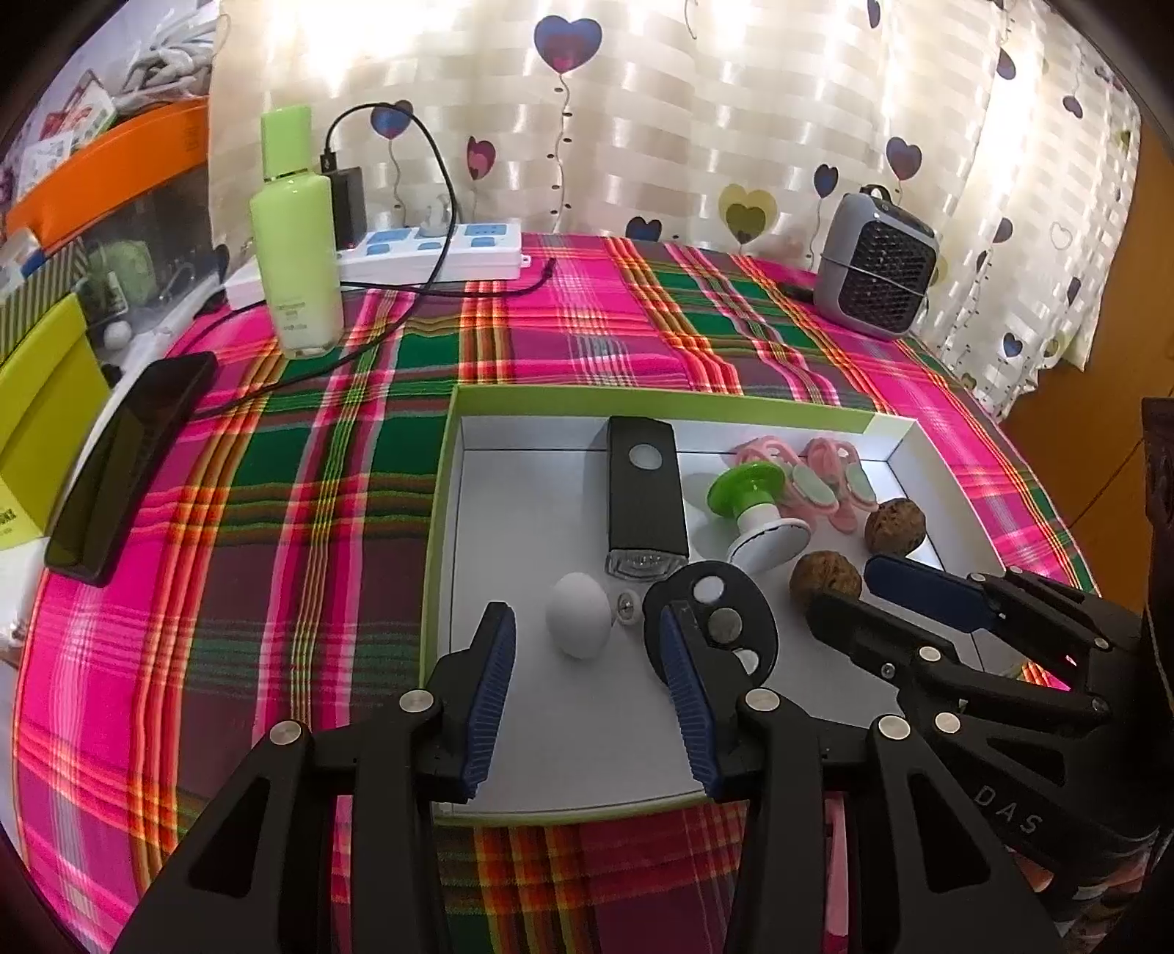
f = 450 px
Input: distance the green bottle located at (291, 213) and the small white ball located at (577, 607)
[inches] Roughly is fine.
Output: 9 inches
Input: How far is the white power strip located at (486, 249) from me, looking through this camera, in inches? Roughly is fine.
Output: 11 inches
